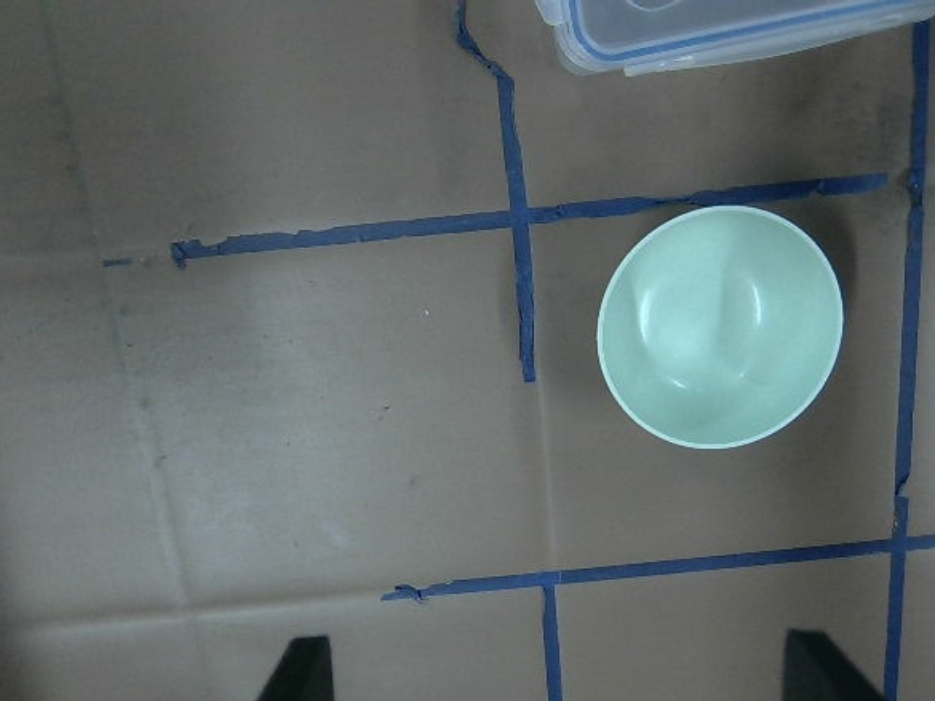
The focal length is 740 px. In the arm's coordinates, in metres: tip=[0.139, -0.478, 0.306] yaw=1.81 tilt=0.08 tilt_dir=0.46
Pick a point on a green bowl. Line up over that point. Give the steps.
Green bowl: pixel (721, 315)
Going straight down, the gripper lands at: (510, 385)
Gap right in the picture ~ 0.129 m
Gap up in the picture ~ 0.042 m
Picture right, in the arm's axes = (cos(yaw), sin(yaw)) = (cos(1.81), sin(1.81)) = (-0.237, 0.972)
Picture up, in the arm's axes = (-sin(yaw), cos(yaw)) = (-0.972, -0.237)
Move = gap right * picture right + gap up * picture up = 0.129 * (-0.237, 0.972) + 0.042 * (-0.972, -0.237) = (-0.071, 0.115) m
Target = tip + move = (0.139, -0.478) + (-0.071, 0.115) = (0.068, -0.363) m
Length of the move = sqrt((-0.071)**2 + 0.115**2) = 0.135 m
Already lined up (within 0.02 m)? 0.135 >= 0.02, so no
